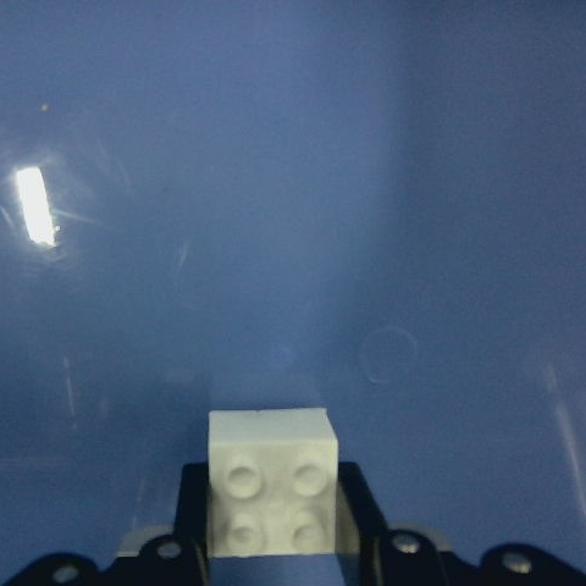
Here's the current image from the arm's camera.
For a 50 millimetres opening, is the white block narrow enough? yes
